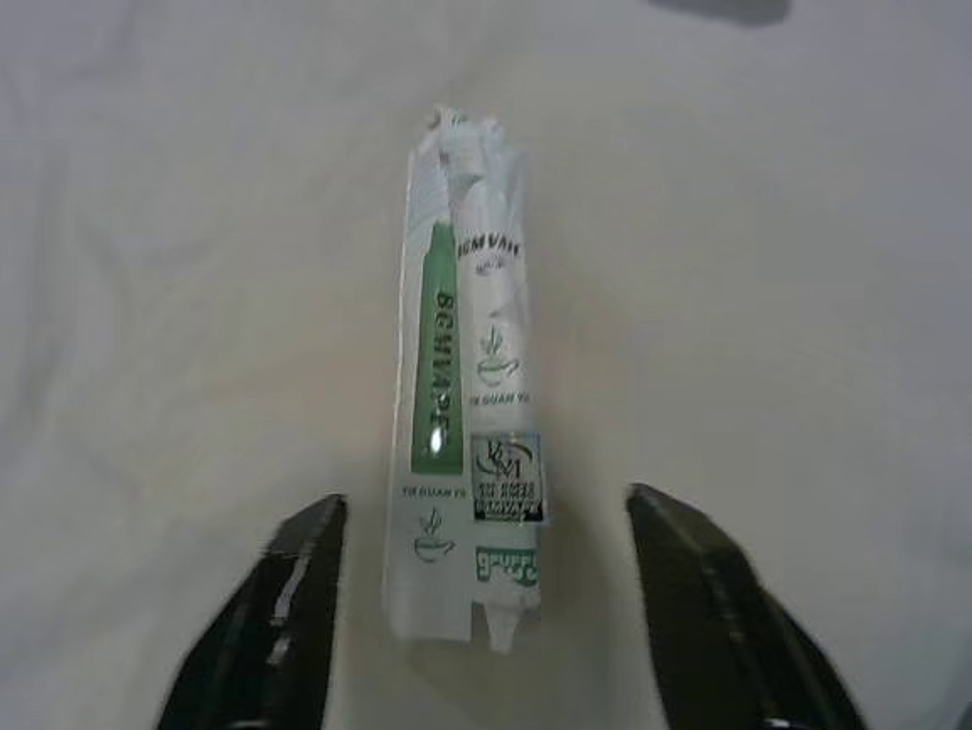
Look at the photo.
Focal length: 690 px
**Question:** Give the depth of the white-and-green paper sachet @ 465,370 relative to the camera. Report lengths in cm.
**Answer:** ~16.9cm

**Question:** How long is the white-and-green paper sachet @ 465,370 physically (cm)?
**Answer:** ~13.1cm

